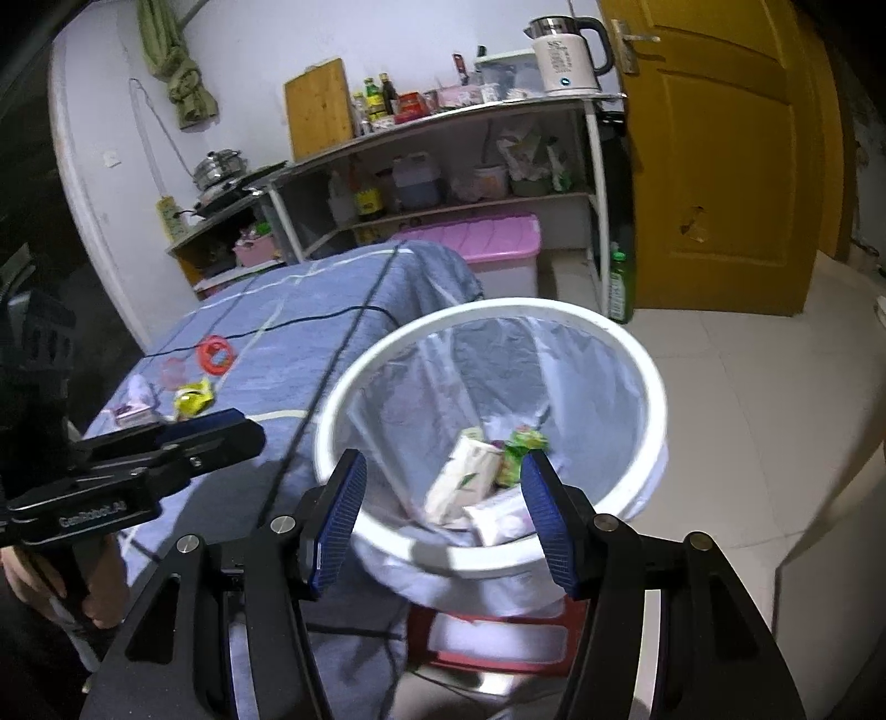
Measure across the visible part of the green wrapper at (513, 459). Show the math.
Physical size ≈ 6.2 cm
Opposite edges: (495, 480), (539, 431)
Apparent size = √((539 − 495)² + (480 − 431)²) = 66 px
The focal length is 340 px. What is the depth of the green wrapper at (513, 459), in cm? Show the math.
Distance = focal length × physical size / apparent size = 340 × 6.2 / 66 = 31.9 cm
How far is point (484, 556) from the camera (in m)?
0.140
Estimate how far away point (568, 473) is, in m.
0.292
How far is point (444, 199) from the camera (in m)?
1.150
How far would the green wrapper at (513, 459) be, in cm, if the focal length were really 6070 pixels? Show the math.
Distance = focal length × physical size / apparent size = 6070 × 6.2 / 66 = 570.2 cm
